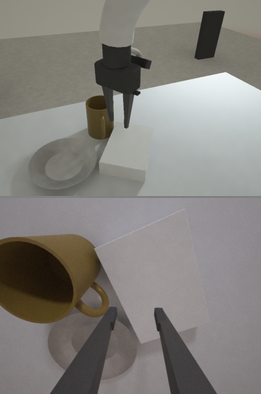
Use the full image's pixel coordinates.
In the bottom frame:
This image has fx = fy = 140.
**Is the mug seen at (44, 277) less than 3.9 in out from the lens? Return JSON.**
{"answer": false}

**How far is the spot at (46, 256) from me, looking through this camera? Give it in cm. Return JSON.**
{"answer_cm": 21.3}

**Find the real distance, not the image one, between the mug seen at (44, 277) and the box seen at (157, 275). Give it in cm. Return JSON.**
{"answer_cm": 15.8}

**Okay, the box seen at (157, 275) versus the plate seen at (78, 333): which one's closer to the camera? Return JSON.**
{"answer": "box"}

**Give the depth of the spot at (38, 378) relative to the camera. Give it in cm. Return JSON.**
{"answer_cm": 34.6}

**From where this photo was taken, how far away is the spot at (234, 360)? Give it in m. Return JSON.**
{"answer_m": 0.311}

